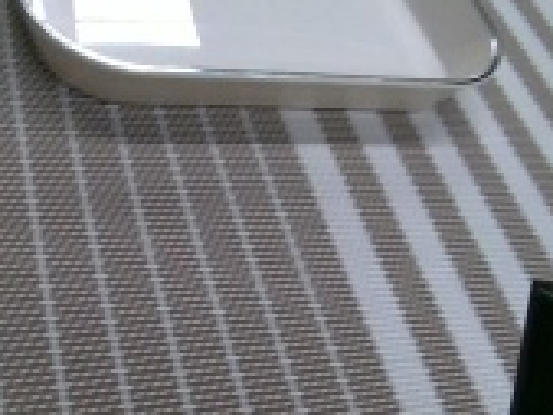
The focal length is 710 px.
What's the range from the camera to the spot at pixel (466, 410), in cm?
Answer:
17.1 cm
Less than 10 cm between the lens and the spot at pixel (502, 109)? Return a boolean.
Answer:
False
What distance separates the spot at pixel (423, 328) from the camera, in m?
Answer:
0.182 m
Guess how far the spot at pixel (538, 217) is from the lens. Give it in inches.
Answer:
8.9 in
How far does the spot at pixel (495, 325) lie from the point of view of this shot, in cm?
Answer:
19.2 cm
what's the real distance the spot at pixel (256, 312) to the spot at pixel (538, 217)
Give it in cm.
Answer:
10.3 cm
